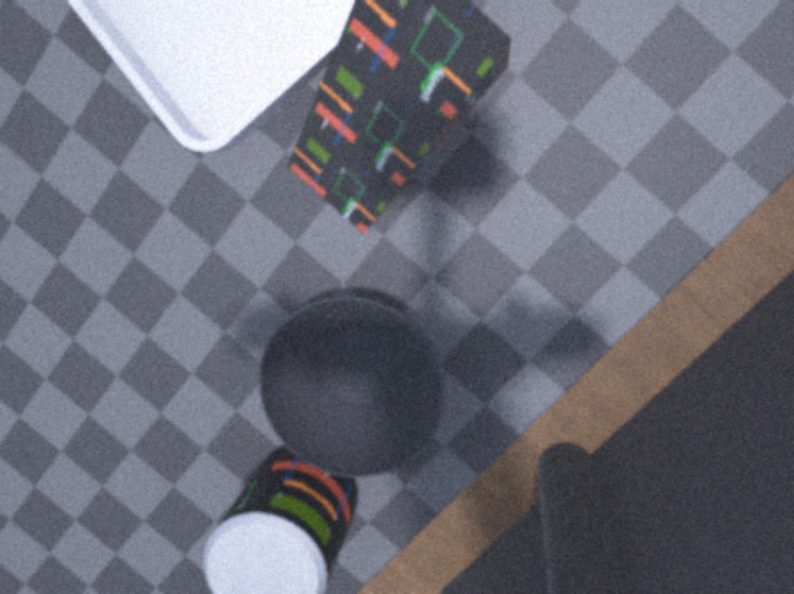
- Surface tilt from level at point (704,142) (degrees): 0
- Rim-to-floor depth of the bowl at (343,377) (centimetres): 5
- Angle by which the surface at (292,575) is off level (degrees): 0
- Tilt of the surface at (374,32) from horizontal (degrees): 51
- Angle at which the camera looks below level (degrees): 75
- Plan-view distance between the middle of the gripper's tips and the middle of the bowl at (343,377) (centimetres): 9
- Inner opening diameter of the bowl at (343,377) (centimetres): 11
